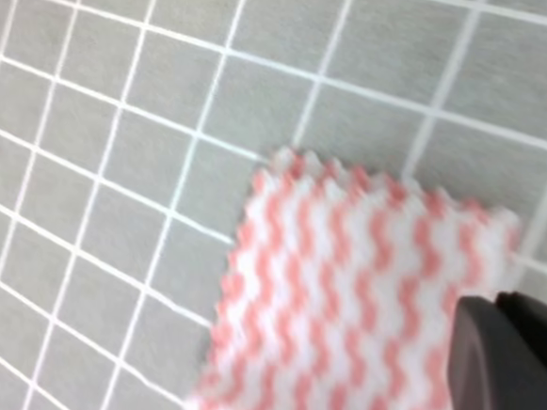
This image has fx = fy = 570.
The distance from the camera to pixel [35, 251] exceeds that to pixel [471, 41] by 9.2 centimetres.
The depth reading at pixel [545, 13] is 20.3 centimetres.
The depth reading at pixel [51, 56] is 30.3 centimetres.
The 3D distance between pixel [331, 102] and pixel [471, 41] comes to 5.6 centimetres.
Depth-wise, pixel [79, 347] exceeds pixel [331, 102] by 5.5 centimetres.
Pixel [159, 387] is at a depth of 26.6 centimetres.
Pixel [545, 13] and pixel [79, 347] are 25.2 centimetres apart.
